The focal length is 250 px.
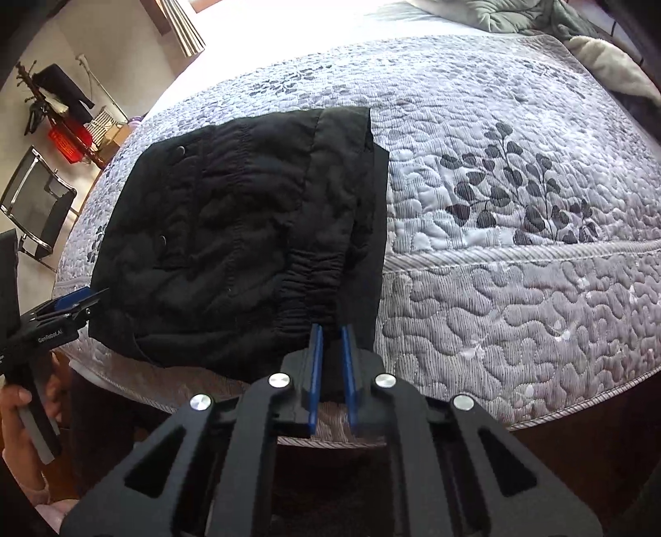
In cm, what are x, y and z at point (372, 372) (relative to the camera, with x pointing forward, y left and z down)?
(8.7, -1.5, 3.7)

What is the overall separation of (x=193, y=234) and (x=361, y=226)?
11.9 cm

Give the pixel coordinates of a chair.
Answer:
(41, 207)

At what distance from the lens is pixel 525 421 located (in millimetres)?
127

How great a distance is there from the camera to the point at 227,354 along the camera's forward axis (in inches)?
5.50

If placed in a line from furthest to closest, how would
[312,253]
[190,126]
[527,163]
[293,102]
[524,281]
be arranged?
[190,126], [293,102], [527,163], [524,281], [312,253]

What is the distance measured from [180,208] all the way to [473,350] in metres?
0.24

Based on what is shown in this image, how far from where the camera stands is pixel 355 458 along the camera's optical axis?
0.523ft

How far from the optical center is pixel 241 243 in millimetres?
154

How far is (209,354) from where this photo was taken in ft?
0.47

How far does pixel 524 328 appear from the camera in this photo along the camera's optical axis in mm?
152

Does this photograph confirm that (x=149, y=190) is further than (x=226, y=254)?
Yes

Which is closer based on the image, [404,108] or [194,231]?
[194,231]

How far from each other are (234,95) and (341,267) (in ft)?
1.79

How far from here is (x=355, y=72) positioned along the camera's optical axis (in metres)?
0.35

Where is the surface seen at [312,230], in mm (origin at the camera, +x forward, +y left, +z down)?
(145, 11, -24)

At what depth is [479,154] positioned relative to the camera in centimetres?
21.1

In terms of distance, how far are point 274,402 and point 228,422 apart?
0.02 meters
